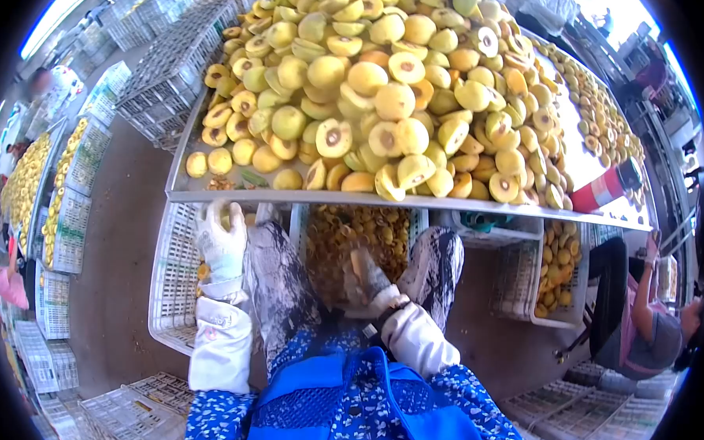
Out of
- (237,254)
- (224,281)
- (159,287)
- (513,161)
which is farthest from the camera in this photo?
(159,287)

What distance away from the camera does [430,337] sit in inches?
13.91

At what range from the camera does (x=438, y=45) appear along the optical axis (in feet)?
1.165

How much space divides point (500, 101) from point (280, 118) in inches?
16.51

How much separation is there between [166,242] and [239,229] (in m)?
0.479

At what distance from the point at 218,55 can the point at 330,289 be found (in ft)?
2.739

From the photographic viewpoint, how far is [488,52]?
34.5 cm

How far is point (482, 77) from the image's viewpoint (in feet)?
1.208

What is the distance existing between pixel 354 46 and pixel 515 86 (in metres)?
0.327

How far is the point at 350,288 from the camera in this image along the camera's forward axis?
0.448 meters

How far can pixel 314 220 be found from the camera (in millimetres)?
732

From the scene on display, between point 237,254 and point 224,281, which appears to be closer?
point 224,281

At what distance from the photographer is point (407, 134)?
346 mm

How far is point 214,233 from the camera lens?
321 mm

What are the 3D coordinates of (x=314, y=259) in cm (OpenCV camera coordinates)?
(-11.4, 11.9, 72.1)

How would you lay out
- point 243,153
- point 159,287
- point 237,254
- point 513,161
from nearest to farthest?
point 237,254, point 513,161, point 243,153, point 159,287

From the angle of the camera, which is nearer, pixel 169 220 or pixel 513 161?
pixel 513 161

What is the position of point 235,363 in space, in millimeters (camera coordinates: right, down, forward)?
(-166, 205, 272)

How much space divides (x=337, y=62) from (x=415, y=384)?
506 millimetres

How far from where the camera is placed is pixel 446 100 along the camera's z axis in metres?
0.378

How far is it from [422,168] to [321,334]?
37.4 cm

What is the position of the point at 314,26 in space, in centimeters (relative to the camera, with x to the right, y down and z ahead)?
(-6.5, -35.3, 33.1)

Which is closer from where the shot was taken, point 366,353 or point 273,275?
point 366,353
